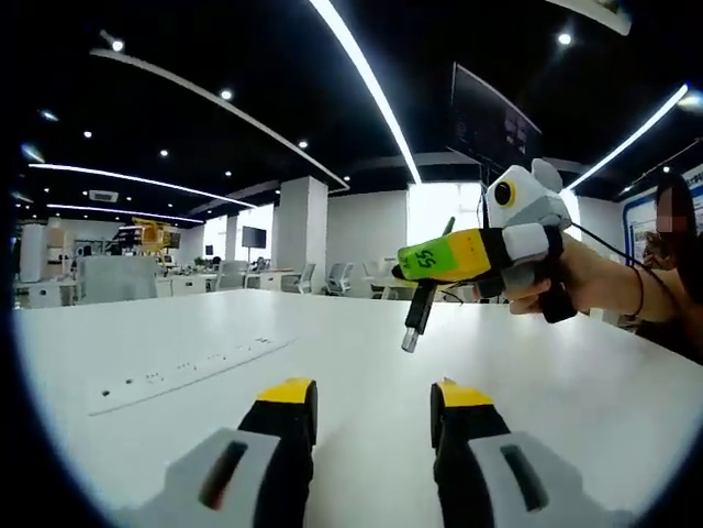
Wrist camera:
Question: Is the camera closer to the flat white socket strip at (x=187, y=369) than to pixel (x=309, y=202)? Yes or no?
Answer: yes

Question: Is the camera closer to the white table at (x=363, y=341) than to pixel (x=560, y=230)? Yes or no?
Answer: no

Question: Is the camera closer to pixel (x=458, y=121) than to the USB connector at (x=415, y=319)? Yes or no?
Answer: no

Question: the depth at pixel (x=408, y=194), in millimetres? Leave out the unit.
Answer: 4703

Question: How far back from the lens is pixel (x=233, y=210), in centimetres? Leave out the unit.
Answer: 541.7

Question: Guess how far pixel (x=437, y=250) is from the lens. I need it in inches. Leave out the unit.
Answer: 4.8

